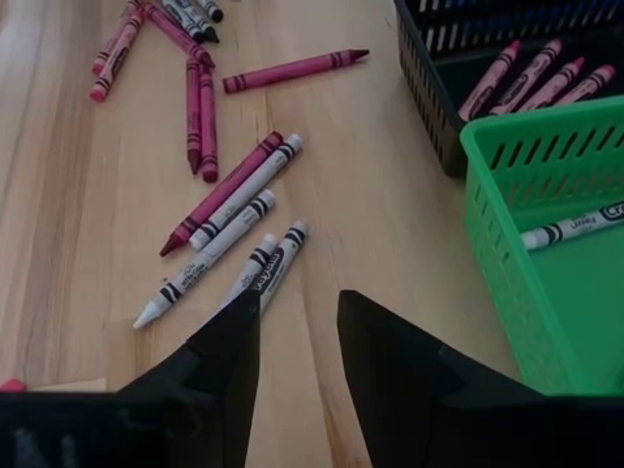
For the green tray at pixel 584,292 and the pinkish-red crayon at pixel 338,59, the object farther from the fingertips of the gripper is the pinkish-red crayon.
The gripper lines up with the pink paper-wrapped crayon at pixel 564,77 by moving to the right.
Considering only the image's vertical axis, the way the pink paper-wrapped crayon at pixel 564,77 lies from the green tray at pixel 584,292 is up.
